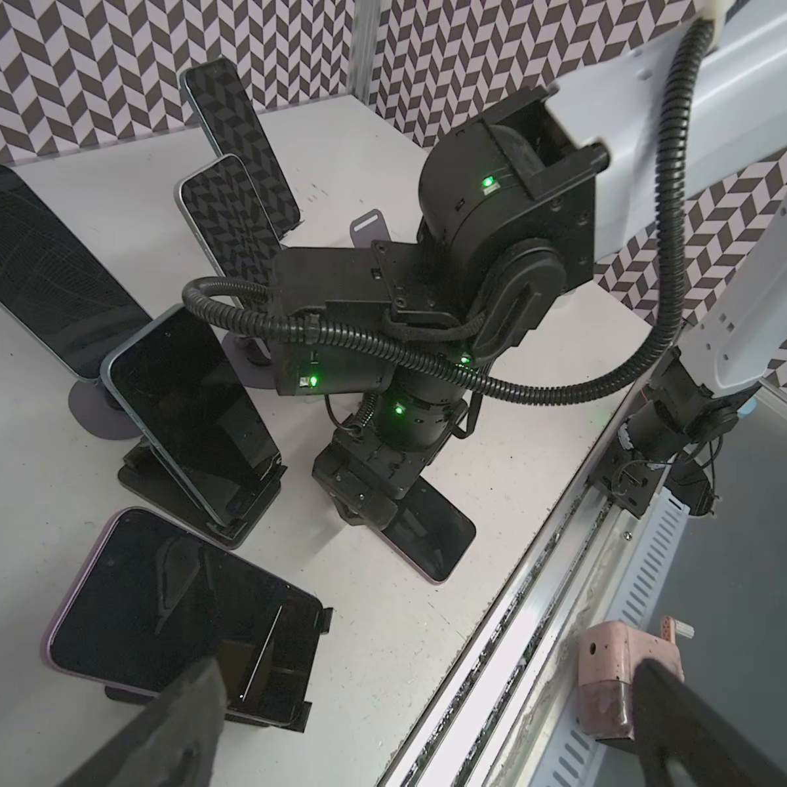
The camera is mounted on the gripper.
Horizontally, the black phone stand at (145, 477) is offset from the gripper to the left.
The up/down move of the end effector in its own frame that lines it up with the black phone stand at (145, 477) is 4.3 inches down.
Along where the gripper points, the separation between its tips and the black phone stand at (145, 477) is 9.9 inches.
